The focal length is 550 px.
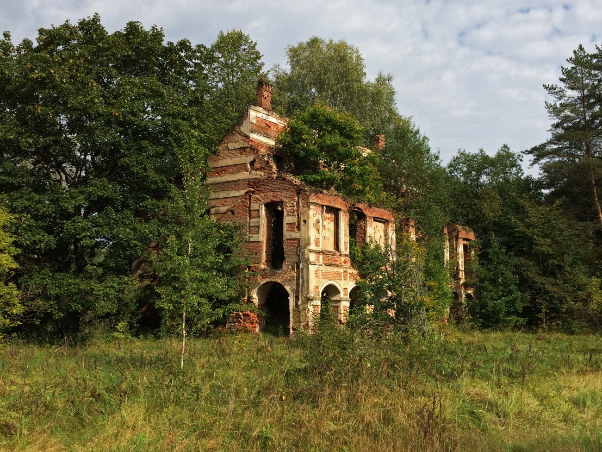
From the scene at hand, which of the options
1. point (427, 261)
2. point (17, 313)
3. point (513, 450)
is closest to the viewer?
point (513, 450)

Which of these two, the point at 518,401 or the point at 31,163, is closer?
the point at 518,401

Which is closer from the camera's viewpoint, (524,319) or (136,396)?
(136,396)

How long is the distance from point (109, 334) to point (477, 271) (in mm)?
18229

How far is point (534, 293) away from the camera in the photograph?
92.8ft

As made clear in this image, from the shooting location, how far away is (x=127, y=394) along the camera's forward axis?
8901mm

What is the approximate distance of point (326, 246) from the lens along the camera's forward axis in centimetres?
2155

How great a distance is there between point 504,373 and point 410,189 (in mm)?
17333

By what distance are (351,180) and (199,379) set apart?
16.7 meters

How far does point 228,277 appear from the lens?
2070cm

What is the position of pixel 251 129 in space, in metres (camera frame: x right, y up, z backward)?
(-2.16, 4.17, -23.89)

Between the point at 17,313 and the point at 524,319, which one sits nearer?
the point at 17,313

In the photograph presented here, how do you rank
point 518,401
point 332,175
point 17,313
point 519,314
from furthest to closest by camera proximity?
point 519,314
point 332,175
point 17,313
point 518,401

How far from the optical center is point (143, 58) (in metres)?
21.3

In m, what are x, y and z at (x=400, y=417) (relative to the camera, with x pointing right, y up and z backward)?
(1.29, -2.49, -7.17)

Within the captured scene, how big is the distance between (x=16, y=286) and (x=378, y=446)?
48.9ft

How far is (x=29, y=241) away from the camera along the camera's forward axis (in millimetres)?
17734

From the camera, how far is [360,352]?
351 inches

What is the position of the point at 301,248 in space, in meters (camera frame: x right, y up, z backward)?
(0.02, -0.84, -20.27)

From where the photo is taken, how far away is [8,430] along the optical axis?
7.79 m

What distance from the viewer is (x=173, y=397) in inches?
336

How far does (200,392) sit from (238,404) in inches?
33.7

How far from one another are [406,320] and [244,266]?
435 inches
